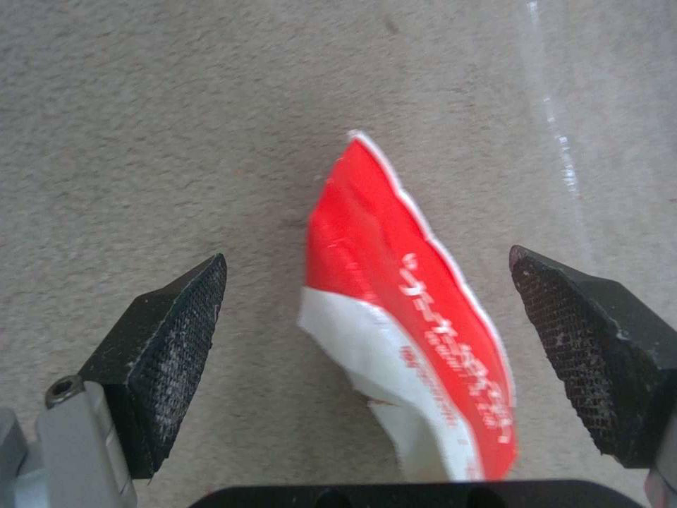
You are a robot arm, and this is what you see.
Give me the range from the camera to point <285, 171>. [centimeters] 21.9 centimeters
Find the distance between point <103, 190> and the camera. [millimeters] 177 millimeters
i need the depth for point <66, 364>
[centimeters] 16.2 centimeters
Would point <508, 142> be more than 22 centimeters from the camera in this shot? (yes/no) yes
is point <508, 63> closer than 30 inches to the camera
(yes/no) yes
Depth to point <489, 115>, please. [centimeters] 30.2 centimeters
